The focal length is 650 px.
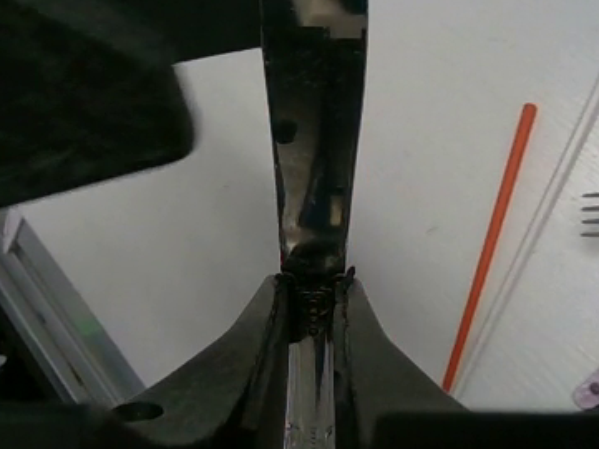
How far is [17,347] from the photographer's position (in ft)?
1.611

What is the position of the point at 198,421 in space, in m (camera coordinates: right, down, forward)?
(-0.011, 0.021, 0.072)

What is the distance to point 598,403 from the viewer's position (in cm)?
30.8

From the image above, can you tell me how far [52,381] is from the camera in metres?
0.472

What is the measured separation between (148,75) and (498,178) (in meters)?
0.310

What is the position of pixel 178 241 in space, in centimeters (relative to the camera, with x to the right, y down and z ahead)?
(-8.1, 1.1, 44.6)

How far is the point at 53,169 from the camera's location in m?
0.077

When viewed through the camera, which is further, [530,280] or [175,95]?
[530,280]

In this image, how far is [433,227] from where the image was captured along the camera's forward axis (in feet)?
1.202

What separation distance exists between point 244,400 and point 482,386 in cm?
28.7

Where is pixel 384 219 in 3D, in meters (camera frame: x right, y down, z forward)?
(0.050, -0.003, 0.381)

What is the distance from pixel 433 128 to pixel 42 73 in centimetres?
32.5

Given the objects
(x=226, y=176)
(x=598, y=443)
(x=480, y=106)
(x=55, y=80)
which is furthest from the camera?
(x=226, y=176)

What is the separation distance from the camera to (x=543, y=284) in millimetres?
334

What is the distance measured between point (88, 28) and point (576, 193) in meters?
0.314

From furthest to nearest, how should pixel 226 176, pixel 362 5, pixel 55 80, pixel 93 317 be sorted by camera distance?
pixel 93 317, pixel 226 176, pixel 362 5, pixel 55 80

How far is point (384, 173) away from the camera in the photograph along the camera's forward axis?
1.266ft

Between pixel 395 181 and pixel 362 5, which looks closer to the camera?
pixel 362 5

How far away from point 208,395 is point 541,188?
0.299 m

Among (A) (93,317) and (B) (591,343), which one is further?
(A) (93,317)

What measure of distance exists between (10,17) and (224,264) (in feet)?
1.182

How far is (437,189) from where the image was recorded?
0.369 metres

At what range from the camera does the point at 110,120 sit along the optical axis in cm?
7.4
